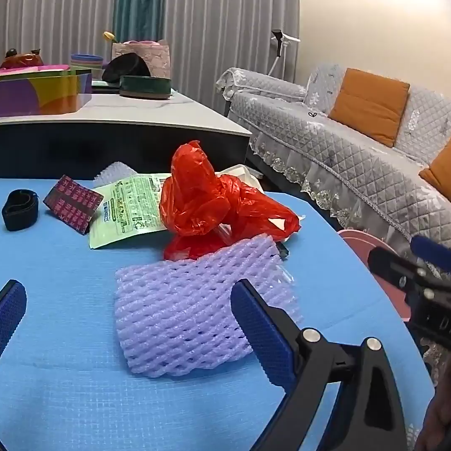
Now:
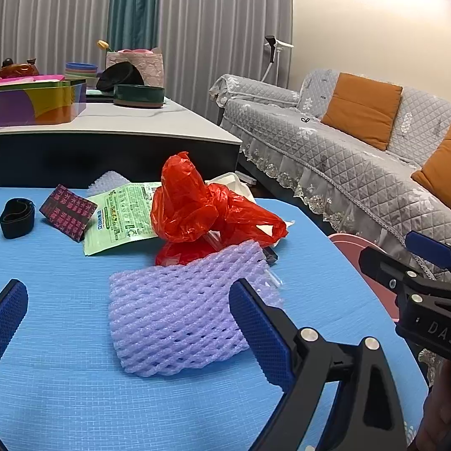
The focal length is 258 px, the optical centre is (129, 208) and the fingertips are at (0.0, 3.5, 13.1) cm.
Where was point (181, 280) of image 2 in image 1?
[192, 276]
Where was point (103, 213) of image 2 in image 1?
[110, 205]
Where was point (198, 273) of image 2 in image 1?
[209, 269]
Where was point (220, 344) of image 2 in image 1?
[232, 344]
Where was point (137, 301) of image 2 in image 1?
[146, 298]
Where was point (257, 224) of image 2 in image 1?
[270, 217]
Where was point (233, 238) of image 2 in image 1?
[244, 232]
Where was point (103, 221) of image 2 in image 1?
[109, 213]
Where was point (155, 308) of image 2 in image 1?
[165, 305]
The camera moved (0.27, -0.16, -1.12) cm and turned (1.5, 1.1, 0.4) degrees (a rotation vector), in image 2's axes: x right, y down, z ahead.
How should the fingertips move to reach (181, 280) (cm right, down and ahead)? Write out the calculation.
In image 1: (192, 276)
Lens distortion: small
Corrected for the turn = (192, 276) rotated by (-1.5, -1.1, -0.4) degrees = (188, 283)
Shift in x = 188 - 181 = 7 px, too small to triangulate
Depth by eye ≈ 19.3 cm
Right of the camera ≈ 4.1 cm
Down from the camera ≈ 5.6 cm
Offset = (right, down, depth) - fingertips = (4.1, 5.6, 19.3) - (0.0, 3.5, 13.1) = (4.1, 2.1, 6.2) cm
Between the fingers? no
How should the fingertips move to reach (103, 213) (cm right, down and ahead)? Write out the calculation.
In image 1: (110, 205)
Lens distortion: small
Corrected for the turn = (110, 205) rotated by (-1.5, -1.1, -0.4) degrees = (105, 212)
Shift in x = 105 - 103 = 2 px, too small to triangulate
Depth by eye ≈ 32.1 cm
Right of the camera = (x - centre x) · depth / focal length = (103 - 129) · 32.1 / 258 = -3.2 cm
Down from the camera = (y - centre y) · depth / focal length = (213 - 208) · 32.1 / 258 = 0.6 cm
Offset = (right, down, depth) - fingertips = (-3.2, 0.6, 32.1) - (0.0, 3.5, 13.1) = (-3.2, -2.9, 19.0) cm
Between the fingers? no
